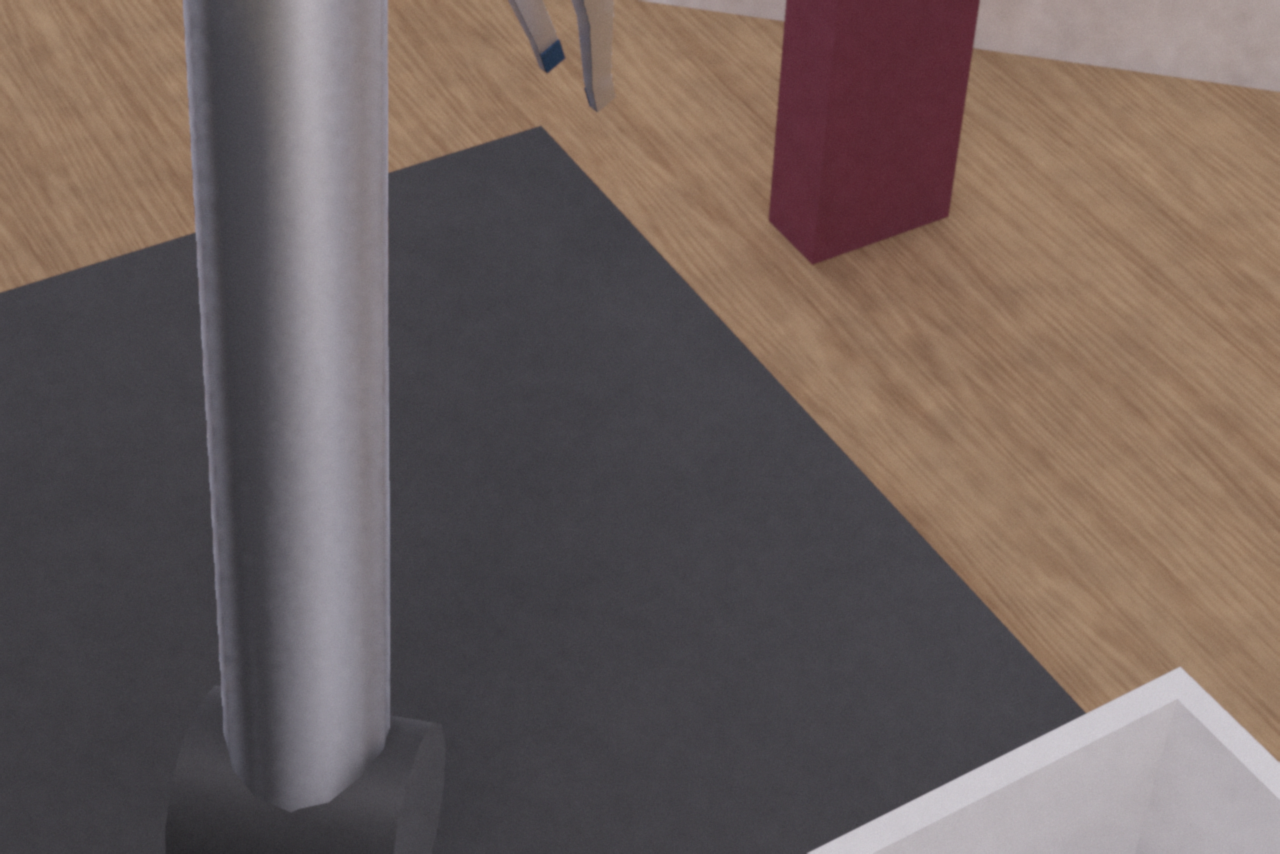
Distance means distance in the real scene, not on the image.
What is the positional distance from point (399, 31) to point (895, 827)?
2432mm

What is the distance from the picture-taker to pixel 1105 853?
0.921 m

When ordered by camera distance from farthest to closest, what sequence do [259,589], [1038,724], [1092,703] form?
[1092,703], [1038,724], [259,589]

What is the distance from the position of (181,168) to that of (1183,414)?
1.243 meters

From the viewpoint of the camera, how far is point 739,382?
1.332m

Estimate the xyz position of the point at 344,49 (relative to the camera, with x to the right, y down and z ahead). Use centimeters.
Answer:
(-8.7, -11.1, 68.9)

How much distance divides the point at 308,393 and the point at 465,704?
0.427 meters

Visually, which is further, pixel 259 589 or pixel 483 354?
pixel 483 354

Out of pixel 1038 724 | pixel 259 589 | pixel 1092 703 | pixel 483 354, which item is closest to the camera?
pixel 259 589

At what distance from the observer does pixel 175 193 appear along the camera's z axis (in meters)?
2.850

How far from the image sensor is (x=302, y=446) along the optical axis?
76.0 centimetres

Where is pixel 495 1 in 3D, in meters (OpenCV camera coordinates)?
(-0.197, -0.580, 3.187)

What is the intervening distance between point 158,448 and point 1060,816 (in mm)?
596

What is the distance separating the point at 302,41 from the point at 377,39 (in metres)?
0.028

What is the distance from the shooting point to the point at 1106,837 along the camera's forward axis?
2.995 feet

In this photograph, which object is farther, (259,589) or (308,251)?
(259,589)

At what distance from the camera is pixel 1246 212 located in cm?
288.0

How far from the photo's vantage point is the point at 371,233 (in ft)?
2.408

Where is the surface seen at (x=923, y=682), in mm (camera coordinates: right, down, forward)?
(142, 128, 1168)

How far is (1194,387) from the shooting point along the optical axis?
263.5cm

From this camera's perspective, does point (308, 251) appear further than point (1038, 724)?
No

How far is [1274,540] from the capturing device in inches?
96.76

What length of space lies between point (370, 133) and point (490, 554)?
1.754 feet
